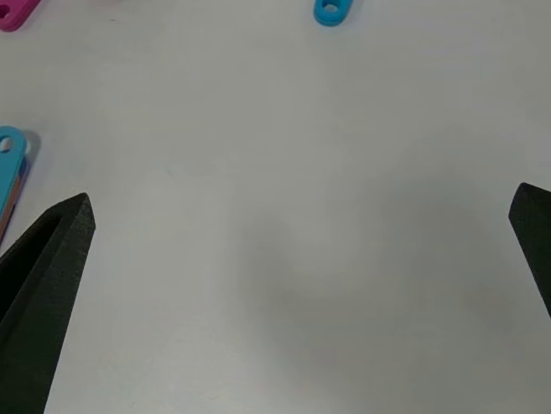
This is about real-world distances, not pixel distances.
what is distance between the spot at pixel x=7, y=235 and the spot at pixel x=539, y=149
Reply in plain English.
About 26.8 cm, straight-line.
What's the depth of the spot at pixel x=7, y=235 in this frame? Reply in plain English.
27.2 cm.
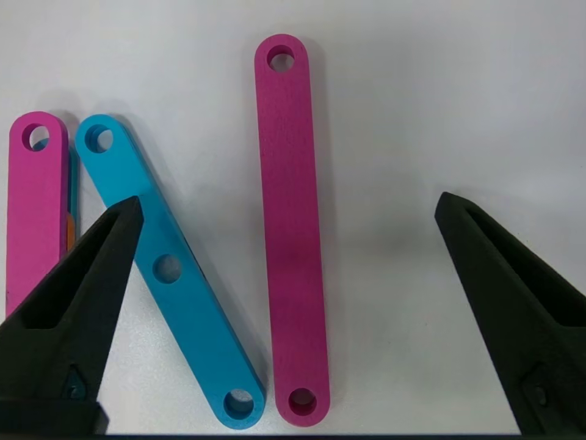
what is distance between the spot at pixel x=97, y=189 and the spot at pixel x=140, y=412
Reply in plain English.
About 8.0 cm, straight-line.
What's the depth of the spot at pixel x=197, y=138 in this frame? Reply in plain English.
13.8 cm.
